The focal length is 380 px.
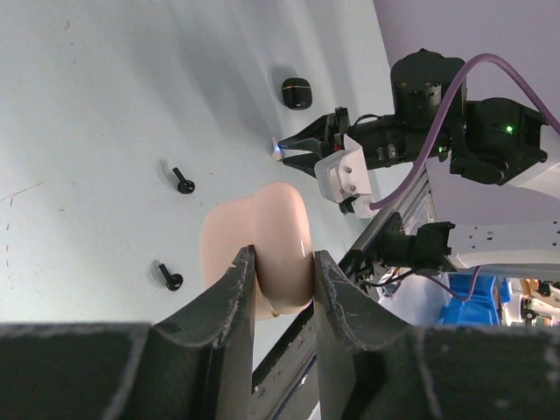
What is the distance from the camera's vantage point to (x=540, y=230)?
0.518 metres

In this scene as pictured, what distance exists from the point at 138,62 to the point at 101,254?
0.188m

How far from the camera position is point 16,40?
29.7 centimetres

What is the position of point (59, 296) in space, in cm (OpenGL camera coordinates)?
(-18.1, -7.1, -31.4)

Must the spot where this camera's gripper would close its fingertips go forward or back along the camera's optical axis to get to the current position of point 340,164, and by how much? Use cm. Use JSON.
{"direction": "forward", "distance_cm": 20.9}

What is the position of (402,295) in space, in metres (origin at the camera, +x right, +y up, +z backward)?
(0.264, -0.184, -0.801)

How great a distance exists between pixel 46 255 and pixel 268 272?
0.249 m

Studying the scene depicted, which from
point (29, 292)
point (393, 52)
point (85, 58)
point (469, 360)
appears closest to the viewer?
point (469, 360)

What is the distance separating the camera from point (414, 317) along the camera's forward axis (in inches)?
33.60

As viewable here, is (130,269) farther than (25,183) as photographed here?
Yes

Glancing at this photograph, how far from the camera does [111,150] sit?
0.350 metres

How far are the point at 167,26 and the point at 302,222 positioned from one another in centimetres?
34.4

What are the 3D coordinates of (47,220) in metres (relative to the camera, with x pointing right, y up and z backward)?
(-0.187, -0.009, -0.309)

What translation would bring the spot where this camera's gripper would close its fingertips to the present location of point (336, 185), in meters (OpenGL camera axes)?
(0.051, 0.043, -0.216)

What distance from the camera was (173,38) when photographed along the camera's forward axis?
1.322 feet

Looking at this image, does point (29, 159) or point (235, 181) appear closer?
point (29, 159)

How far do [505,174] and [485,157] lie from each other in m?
0.031

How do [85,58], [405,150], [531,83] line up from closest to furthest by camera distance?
[85,58] → [405,150] → [531,83]

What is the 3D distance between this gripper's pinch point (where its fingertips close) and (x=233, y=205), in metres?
0.035

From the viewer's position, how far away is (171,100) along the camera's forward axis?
1.310ft

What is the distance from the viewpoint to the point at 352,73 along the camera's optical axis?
2.233 ft

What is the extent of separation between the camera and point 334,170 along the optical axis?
360 millimetres

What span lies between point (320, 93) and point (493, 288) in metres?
0.758

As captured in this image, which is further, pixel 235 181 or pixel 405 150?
pixel 235 181

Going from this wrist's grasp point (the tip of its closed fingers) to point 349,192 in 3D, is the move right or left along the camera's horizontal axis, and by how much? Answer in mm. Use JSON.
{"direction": "right", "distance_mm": 65}

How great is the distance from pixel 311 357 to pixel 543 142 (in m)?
0.410

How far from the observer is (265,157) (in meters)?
0.504
